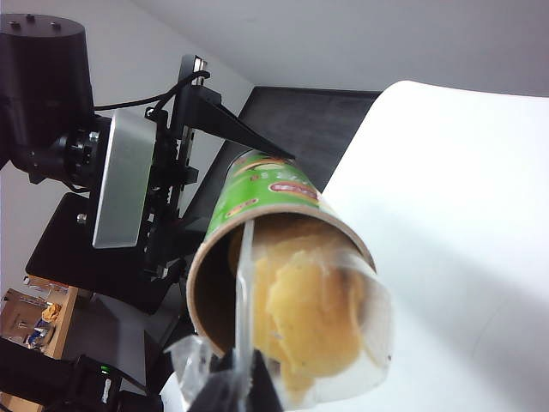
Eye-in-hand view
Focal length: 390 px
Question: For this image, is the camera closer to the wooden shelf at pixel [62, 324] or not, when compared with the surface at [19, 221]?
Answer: Yes

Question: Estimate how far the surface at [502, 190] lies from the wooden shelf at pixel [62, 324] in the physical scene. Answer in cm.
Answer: 232 cm

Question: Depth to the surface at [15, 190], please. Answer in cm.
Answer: 245 cm

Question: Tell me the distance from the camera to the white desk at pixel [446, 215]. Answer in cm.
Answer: 41 cm

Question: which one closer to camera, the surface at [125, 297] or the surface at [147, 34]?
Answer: The surface at [125, 297]

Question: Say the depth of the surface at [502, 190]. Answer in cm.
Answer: 37 cm

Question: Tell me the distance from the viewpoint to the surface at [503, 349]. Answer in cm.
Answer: 30 cm

